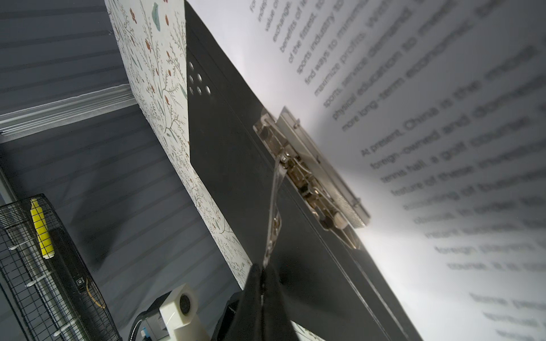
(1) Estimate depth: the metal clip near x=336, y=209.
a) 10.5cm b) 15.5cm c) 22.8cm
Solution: a
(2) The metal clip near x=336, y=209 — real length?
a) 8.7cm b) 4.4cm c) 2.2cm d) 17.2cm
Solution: a
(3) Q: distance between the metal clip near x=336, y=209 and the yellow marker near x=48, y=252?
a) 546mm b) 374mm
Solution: a
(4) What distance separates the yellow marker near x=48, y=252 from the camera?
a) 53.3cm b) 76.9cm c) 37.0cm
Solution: c
